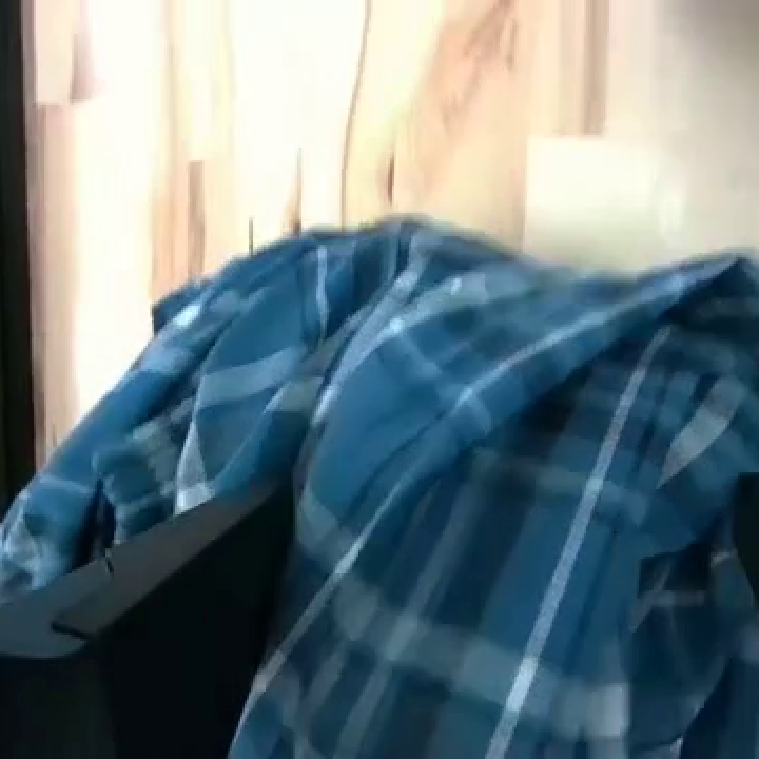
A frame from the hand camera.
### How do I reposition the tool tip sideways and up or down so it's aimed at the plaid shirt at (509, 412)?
Left by 0.3 cm / up by 1.8 cm

